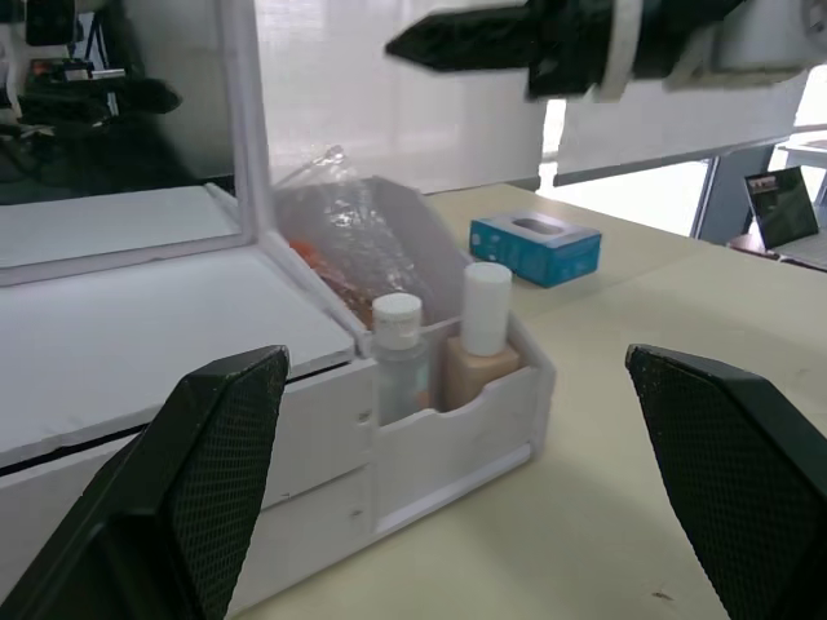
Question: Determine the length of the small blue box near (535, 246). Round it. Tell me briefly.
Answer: Roughly 15 cm at its longest.

